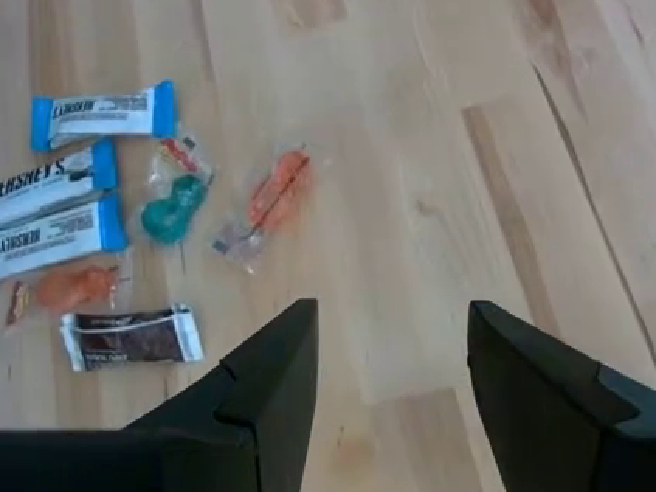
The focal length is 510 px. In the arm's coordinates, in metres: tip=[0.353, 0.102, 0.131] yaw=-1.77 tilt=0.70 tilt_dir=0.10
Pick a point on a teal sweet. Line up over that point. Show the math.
Teal sweet: at (168, 213)
Spot straight below the gripper: (451, 368)
Gap right in the image ≈ -0.147 m
Gap up in the image ≈ 0.082 m
Image right, in the arm's axes = (cos(yaw), sin(yaw)) = (cos(-1.77), sin(-1.77)) = (-0.198, -0.980)
Image up, in the arm's axes = (-sin(yaw), cos(yaw)) = (0.980, -0.198)
Move = gap right × image right + gap up × image up = -0.147 × (-0.198, -0.980) + 0.082 × (0.980, -0.198) = (0.109, 0.128) m
Target = tip + move = (0.353, 0.102) + (0.109, 0.128) = (0.462, 0.230) m
Length of the move = √(0.109² + 0.128²) = 0.168 m
Lined up already (within 0.02 m)? 0.168 ≥ 0.02, so no
